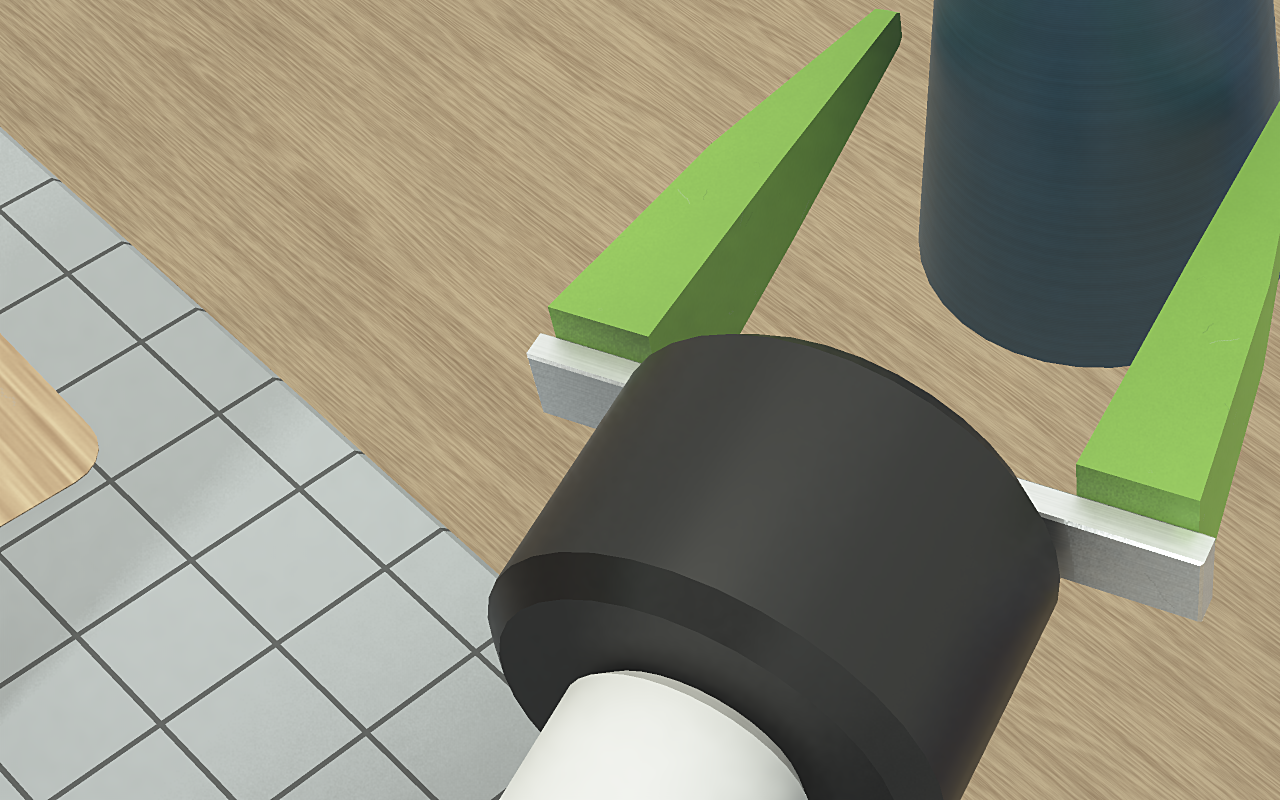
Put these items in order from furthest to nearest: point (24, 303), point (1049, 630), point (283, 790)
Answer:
point (1049, 630), point (24, 303), point (283, 790)

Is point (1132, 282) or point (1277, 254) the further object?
point (1132, 282)

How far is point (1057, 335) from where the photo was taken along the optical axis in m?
0.459

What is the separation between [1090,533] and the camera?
363mm

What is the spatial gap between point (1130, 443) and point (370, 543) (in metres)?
0.174

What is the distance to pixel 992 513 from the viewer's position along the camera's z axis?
0.349 meters

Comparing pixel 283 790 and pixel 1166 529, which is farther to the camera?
pixel 283 790

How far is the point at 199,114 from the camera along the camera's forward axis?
154.9 centimetres

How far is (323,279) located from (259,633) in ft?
3.314

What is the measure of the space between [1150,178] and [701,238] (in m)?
0.087

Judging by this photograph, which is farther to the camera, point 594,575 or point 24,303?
point 24,303

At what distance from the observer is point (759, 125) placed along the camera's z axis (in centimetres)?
43.1

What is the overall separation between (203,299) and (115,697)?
101.3cm

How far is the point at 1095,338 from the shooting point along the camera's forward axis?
0.457 m

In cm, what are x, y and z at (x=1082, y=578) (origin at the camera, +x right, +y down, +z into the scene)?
(7.1, 2.9, 37.3)

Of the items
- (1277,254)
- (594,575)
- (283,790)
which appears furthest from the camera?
(283,790)

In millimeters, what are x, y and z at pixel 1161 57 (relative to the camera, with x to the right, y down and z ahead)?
(93, -61, 411)

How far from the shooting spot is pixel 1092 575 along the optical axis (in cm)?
37.1

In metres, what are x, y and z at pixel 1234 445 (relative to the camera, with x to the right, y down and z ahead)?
(0.098, 0.008, 0.383)

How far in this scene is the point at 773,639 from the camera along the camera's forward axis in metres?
0.326

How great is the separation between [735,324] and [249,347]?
3.348 feet

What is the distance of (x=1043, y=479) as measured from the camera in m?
1.370

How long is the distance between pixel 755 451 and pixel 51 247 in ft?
0.791
